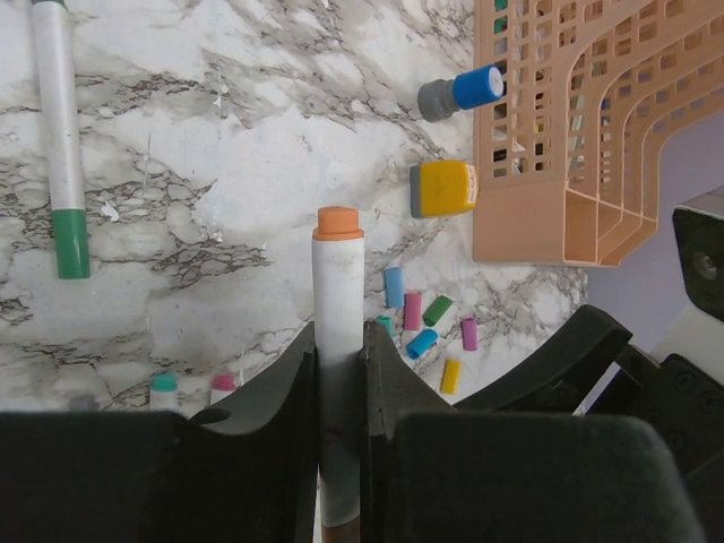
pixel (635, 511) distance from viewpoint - 3.0 cm
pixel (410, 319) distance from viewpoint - 36.1 cm
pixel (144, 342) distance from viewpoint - 22.2 cm
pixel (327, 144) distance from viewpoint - 30.4 cm
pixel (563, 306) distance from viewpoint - 60.1 cm
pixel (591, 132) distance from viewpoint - 43.3 cm
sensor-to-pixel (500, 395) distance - 16.7 cm
